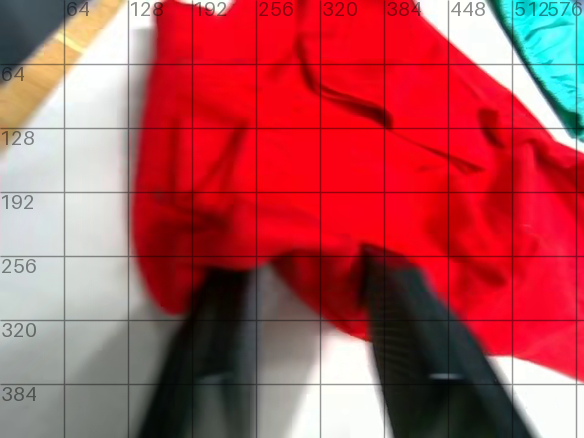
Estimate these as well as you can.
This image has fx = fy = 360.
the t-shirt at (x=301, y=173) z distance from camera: 10.4cm
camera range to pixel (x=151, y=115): 9.1cm
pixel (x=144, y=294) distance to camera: 8.3cm
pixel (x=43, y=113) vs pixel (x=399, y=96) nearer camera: pixel (x=43, y=113)
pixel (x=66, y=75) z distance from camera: 9.1cm
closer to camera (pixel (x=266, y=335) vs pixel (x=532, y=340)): pixel (x=266, y=335)
